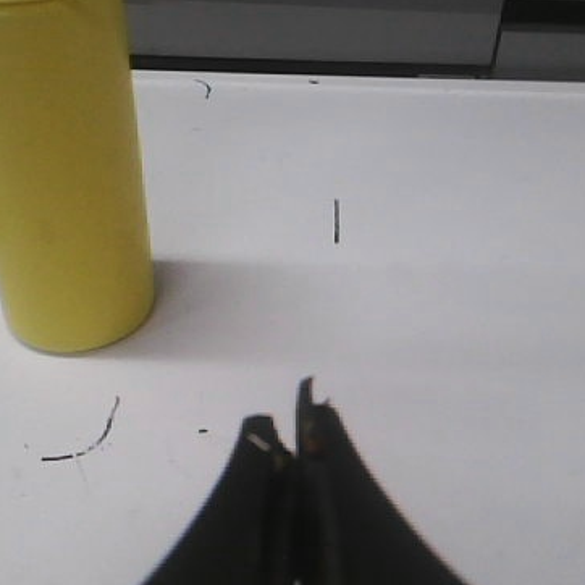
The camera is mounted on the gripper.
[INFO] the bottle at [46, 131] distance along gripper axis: 0.16 meters
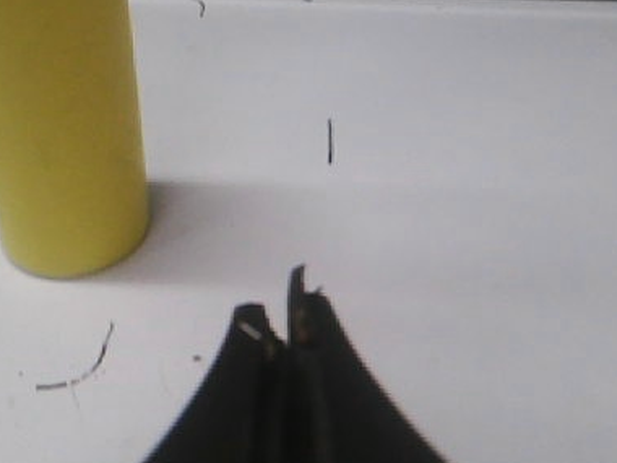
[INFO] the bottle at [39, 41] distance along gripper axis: 0.16 meters
